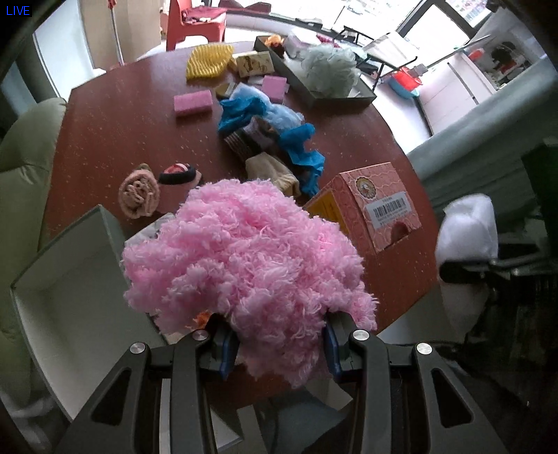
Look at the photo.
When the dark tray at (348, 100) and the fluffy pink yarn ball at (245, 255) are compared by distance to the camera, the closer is the fluffy pink yarn ball.
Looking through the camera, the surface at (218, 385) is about 21.4 cm away.
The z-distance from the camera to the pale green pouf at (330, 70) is 32.7 cm.
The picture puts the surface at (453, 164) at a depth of 60.7 cm.
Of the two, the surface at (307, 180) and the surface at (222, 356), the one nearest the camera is the surface at (222, 356).
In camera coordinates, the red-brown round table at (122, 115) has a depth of 25.2 cm.
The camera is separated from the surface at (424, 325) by 93.4 cm.
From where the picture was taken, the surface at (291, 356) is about 8.0 cm away.
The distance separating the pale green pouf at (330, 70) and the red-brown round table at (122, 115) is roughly 40.3 cm.
